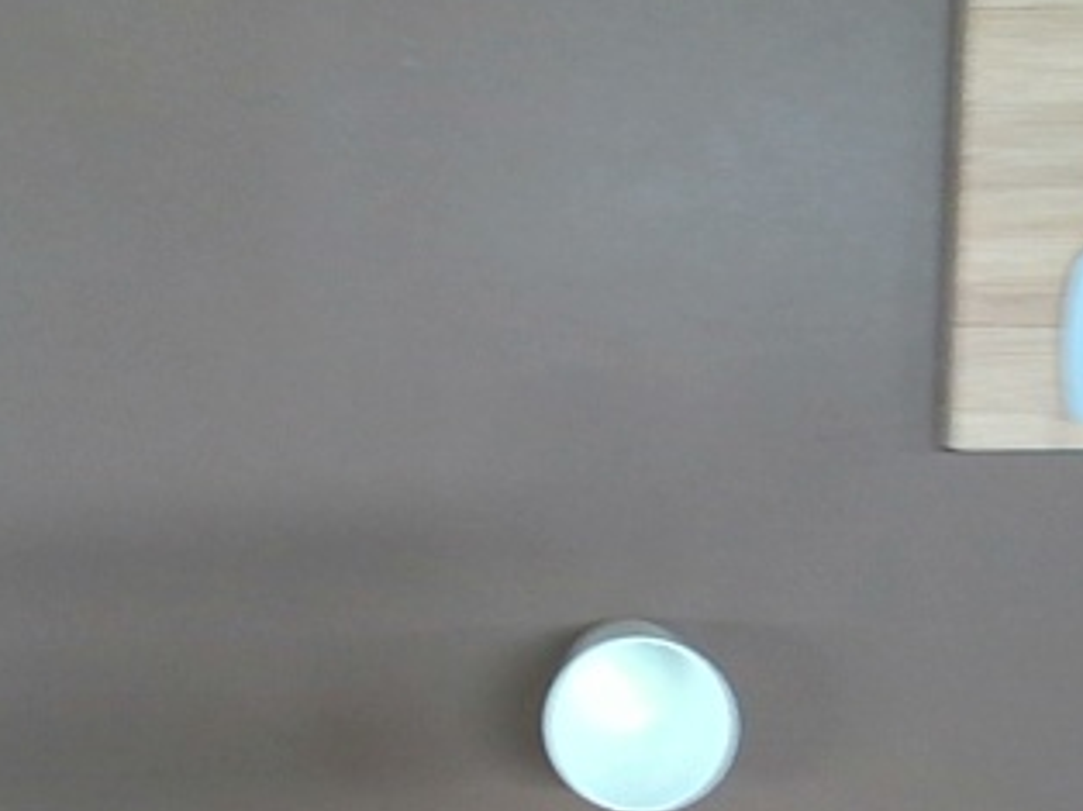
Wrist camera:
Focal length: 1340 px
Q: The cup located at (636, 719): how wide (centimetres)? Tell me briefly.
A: Best guess: 8.0 cm.
